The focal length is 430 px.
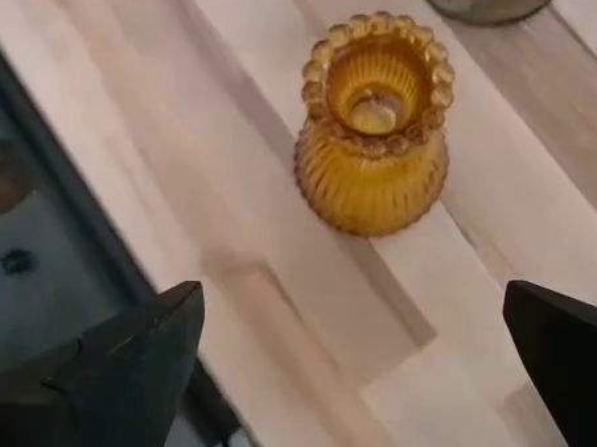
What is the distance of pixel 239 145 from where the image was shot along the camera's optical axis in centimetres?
20.6

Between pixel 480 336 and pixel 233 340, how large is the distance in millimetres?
110

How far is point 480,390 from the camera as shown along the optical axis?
178 millimetres

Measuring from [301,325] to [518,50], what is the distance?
0.159 metres

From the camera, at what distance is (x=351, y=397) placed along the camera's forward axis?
18.7 centimetres

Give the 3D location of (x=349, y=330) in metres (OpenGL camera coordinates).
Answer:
(0.023, -0.048, -0.190)

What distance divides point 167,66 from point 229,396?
16.1cm

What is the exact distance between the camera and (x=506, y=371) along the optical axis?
0.177m

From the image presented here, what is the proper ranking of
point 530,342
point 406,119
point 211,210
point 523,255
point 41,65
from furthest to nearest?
1. point 41,65
2. point 211,210
3. point 523,255
4. point 406,119
5. point 530,342

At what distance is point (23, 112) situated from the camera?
224mm

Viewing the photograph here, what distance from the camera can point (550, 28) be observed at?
187 millimetres

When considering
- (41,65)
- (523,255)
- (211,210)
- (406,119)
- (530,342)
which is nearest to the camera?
(530,342)

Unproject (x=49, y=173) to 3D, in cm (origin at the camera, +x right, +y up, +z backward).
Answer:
(-12.4, 2.5, -21.9)

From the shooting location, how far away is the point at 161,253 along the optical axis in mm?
207

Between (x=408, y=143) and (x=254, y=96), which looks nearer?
(x=408, y=143)

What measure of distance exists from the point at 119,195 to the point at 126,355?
156 millimetres

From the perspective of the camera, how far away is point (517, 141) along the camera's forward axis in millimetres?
185

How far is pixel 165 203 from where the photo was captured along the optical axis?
209 mm

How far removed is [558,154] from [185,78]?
0.583 ft

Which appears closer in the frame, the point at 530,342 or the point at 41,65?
the point at 530,342

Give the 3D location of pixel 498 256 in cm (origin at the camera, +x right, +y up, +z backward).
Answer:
(8.8, -1.4, -18.2)

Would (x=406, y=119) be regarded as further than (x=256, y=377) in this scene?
No

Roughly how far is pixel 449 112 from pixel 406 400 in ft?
0.425
